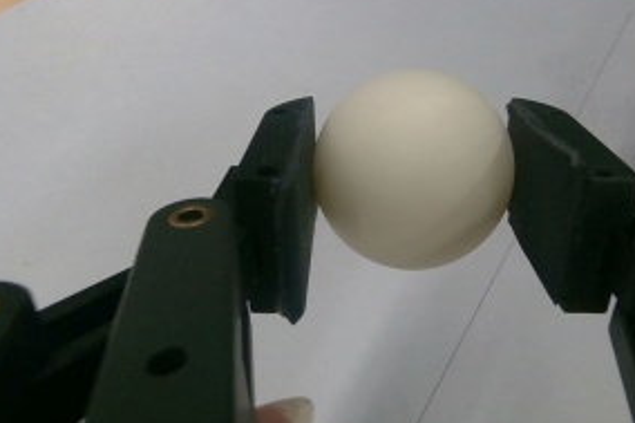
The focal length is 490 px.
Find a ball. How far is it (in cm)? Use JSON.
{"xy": [414, 168], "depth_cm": 9.9}
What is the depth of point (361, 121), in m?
0.104
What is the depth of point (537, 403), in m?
0.182
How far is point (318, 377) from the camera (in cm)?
17.9
